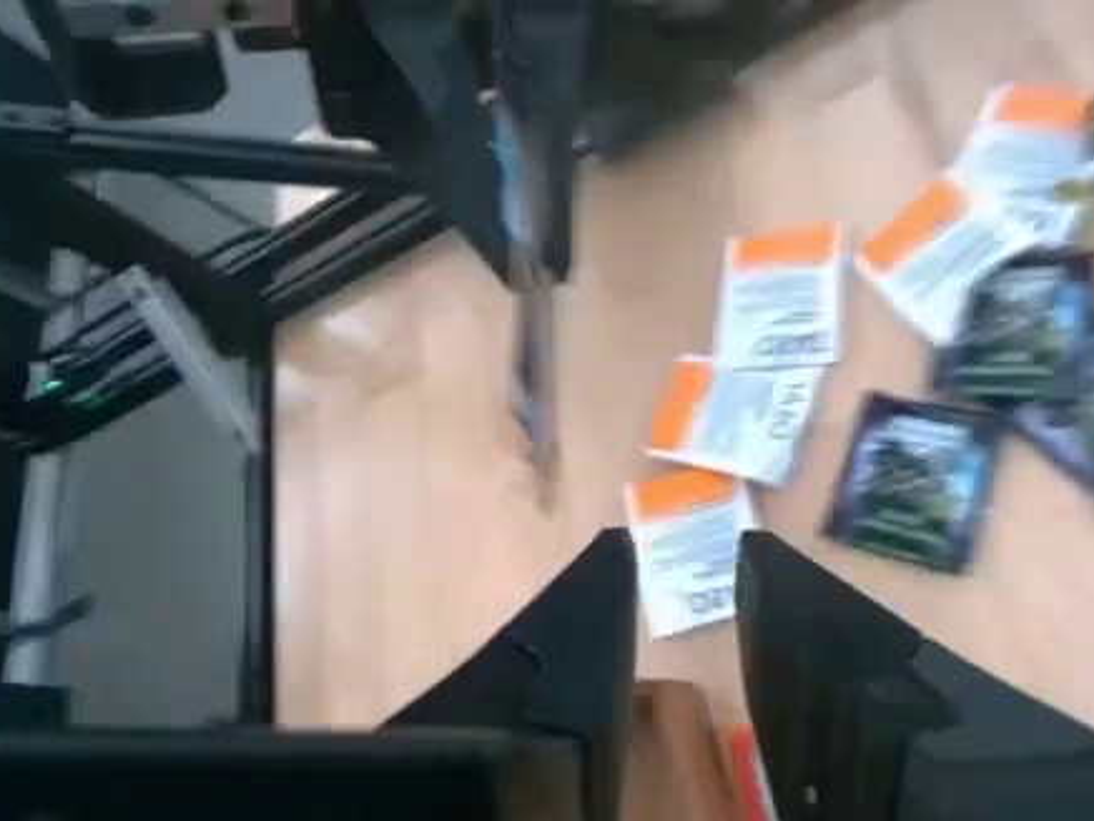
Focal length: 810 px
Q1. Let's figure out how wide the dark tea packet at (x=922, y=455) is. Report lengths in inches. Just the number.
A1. 2.5

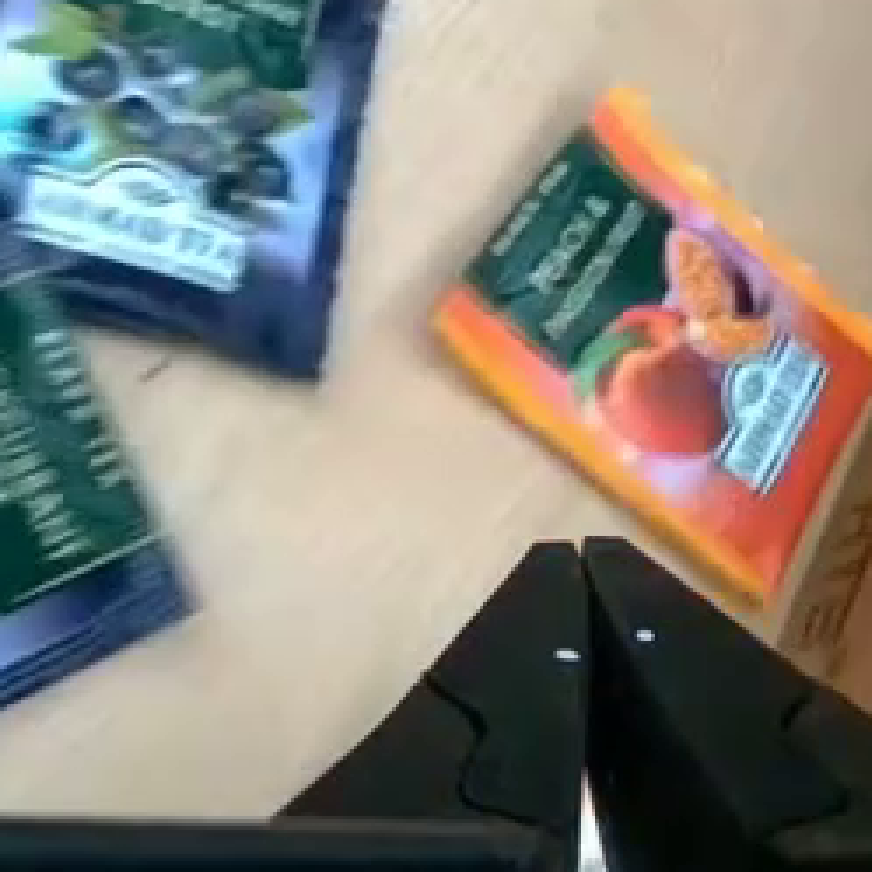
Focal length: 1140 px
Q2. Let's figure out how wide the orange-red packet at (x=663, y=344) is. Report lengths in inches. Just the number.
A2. 2.9

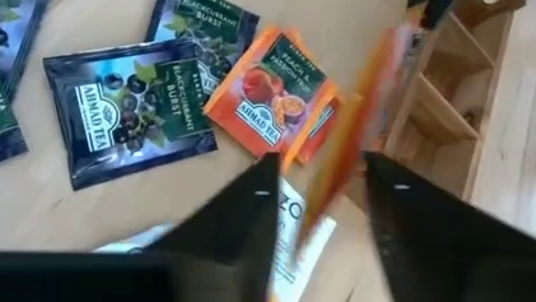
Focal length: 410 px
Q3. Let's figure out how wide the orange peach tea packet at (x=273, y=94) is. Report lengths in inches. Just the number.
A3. 2.6

